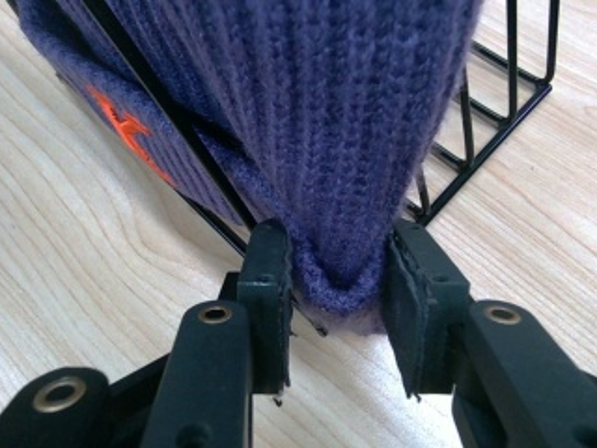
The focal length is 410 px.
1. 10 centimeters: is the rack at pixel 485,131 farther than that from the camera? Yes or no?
yes
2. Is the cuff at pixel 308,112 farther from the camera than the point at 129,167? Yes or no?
no
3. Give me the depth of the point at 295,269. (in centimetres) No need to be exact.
9
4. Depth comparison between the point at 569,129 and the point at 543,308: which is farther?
point at 569,129
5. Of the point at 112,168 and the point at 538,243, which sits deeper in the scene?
point at 112,168
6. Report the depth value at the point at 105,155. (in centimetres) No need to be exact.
19
